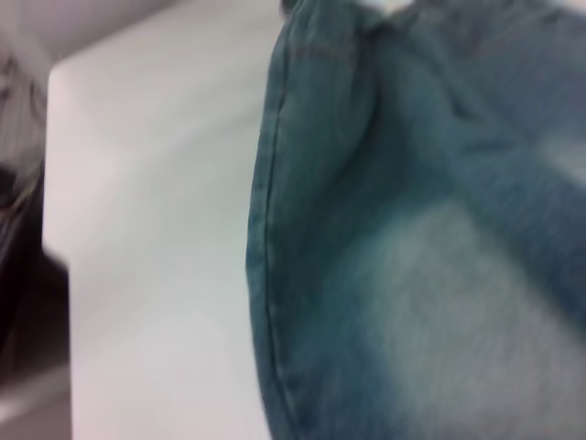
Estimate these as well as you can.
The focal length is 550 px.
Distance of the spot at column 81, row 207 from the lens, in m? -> about 0.537 m
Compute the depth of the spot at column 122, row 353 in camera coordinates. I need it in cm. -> about 36.9 cm
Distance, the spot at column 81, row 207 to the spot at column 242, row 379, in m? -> about 0.299 m
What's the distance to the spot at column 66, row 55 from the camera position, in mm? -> about 798 mm
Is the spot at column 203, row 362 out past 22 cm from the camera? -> yes
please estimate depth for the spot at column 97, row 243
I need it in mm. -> about 484 mm
